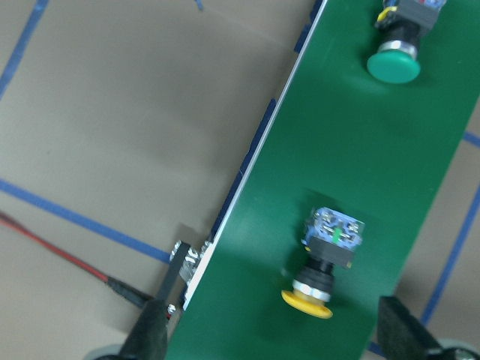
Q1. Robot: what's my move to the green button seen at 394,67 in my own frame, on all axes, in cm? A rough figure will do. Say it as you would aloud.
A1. Eleven centimetres to the right, thirteen centimetres up, thirteen centimetres forward

